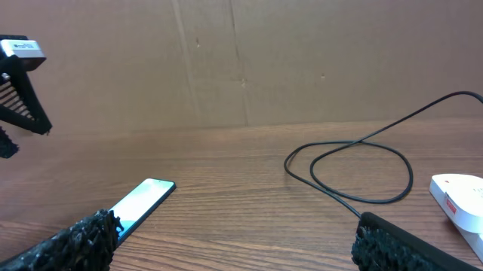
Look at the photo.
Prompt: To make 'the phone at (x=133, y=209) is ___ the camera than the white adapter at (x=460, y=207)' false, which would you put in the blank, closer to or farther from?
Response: closer to

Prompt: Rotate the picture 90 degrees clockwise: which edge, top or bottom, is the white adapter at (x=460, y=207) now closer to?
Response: bottom

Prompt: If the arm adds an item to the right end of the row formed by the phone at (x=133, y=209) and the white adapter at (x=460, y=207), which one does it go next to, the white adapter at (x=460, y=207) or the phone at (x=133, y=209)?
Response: the white adapter

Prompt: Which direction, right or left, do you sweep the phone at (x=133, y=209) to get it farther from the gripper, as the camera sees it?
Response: left

